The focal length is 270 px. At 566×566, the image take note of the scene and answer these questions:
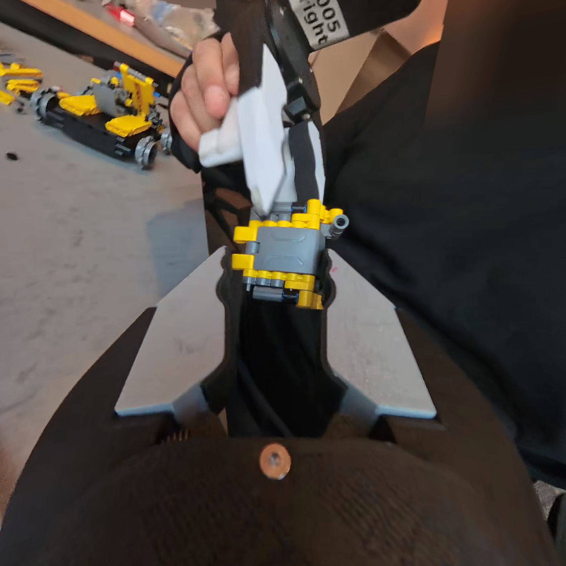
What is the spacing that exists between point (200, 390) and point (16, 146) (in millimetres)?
349

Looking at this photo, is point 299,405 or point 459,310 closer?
point 459,310

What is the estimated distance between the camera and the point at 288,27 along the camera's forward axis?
0.179 meters

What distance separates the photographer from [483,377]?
0.207m

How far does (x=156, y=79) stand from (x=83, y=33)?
0.146m

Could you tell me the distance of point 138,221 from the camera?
0.261 metres

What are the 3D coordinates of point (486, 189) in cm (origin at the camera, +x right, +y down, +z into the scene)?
(17.2, -8.0, 22.8)

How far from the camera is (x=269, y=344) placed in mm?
273

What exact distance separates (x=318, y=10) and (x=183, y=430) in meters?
0.250

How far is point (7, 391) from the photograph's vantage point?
0.421 feet

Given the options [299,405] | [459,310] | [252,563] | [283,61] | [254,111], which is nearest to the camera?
[252,563]

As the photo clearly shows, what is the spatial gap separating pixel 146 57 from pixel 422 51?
56.3 centimetres

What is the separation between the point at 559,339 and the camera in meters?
0.181

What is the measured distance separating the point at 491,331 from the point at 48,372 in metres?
0.289

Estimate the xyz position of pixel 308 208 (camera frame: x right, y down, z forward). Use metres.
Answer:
(0.014, -0.040, 0.142)

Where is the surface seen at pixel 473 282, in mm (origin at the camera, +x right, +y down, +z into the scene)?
(153, -1, 218)

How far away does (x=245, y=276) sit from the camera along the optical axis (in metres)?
0.143

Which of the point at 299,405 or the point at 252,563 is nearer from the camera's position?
the point at 252,563

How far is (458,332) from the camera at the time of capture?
0.216 m

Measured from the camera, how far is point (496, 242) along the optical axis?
217mm

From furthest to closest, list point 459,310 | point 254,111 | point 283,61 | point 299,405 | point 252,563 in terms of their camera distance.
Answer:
point 299,405, point 459,310, point 283,61, point 254,111, point 252,563

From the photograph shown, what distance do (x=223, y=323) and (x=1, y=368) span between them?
136 mm

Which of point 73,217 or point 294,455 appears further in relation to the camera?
point 73,217
